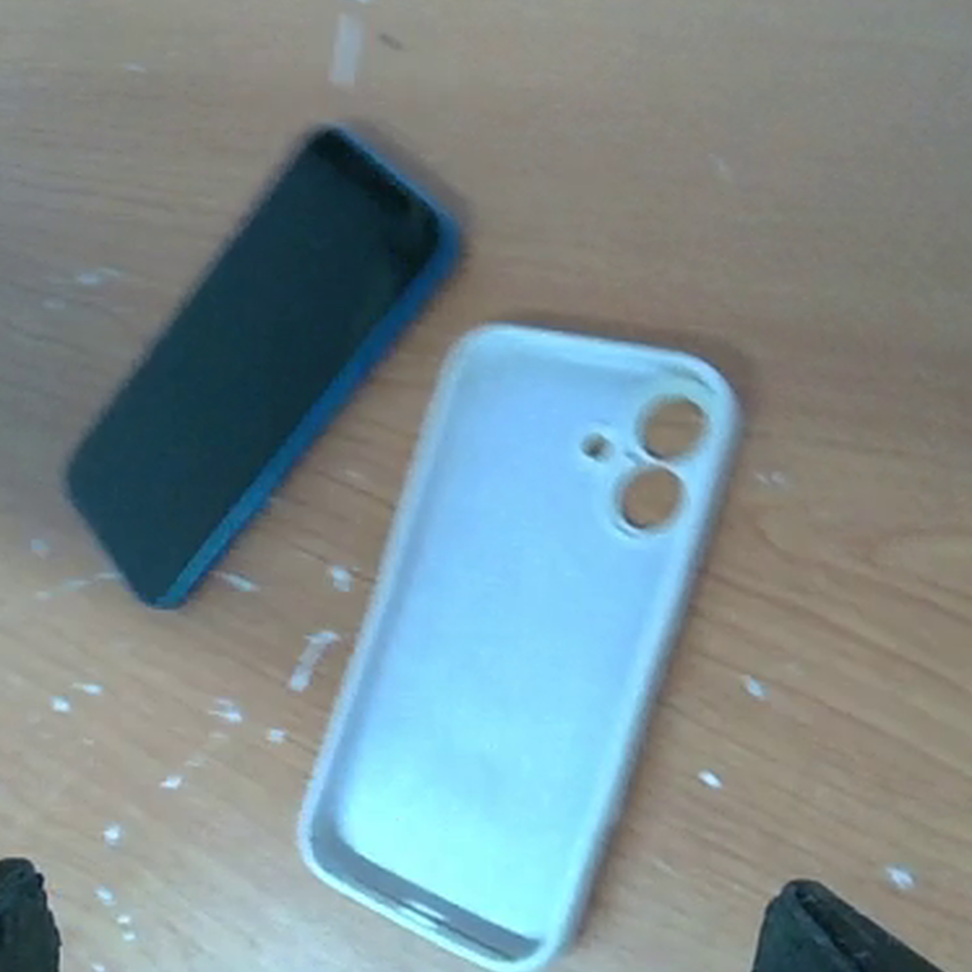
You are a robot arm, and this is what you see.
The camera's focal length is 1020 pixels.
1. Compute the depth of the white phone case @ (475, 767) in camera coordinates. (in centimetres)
About 25.8 cm.
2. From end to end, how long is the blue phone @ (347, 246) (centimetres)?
About 14.6 cm.
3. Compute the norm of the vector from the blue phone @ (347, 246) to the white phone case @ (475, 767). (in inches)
About 6.0 in.
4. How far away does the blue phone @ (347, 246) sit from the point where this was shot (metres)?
About 0.296 m.
